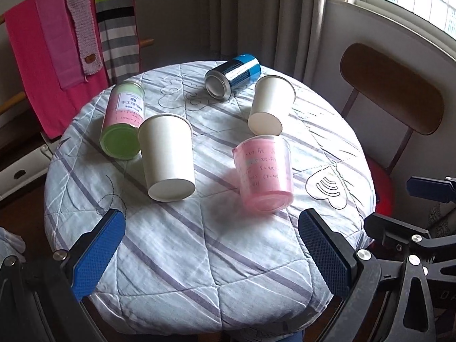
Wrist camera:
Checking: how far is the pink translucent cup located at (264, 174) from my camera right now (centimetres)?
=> 20 cm.
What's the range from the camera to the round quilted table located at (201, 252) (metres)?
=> 0.20 m.
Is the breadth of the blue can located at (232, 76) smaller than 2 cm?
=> No.
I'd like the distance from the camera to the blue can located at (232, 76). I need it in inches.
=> 14 in.
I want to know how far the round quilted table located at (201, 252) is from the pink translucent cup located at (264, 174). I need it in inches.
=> 4 in.
